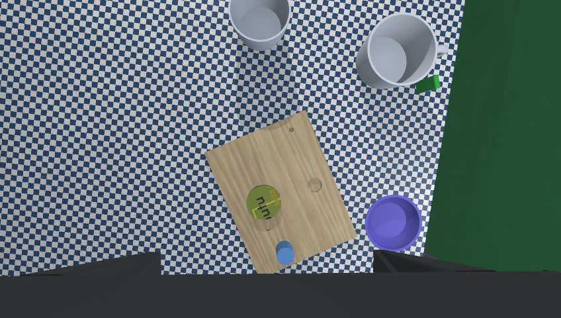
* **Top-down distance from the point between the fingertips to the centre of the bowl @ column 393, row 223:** 8 inches
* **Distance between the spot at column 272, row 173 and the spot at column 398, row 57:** 10 inches
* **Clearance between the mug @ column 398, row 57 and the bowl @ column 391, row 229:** 6 inches
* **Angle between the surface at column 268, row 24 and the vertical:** 90 deg
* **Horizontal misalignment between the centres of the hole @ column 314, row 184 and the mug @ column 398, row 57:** 8 inches
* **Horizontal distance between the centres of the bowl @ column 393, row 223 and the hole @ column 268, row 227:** 7 inches
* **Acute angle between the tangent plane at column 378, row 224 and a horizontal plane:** 0 deg
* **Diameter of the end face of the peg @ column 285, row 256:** 1 inch
